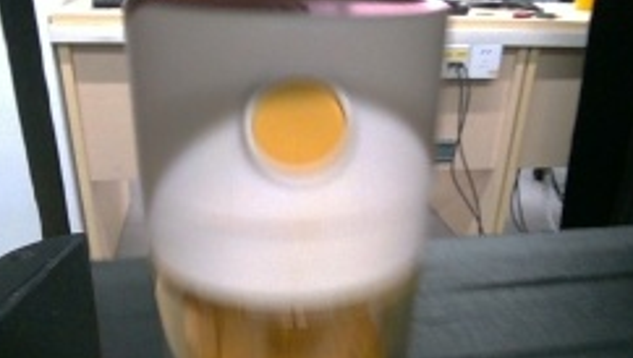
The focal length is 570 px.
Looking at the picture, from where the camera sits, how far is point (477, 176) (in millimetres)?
1662

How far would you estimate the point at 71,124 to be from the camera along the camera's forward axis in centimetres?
139.3

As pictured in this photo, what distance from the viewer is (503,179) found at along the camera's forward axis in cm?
166.9

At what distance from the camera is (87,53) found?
134.8 cm

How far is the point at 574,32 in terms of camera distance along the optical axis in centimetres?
150.8

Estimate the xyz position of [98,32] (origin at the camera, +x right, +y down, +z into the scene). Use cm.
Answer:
(-50.3, -33.5, 131.6)

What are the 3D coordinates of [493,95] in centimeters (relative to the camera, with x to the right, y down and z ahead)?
(47.8, -22.5, 157.0)

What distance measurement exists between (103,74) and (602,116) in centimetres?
118.6

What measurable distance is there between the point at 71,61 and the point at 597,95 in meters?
1.231

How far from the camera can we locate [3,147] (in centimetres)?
136.2

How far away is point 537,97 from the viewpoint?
1.591 m

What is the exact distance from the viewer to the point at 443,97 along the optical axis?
5.101 feet

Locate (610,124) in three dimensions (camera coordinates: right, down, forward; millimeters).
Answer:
(689, -127, 1354)

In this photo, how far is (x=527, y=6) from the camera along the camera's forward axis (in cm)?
166.1
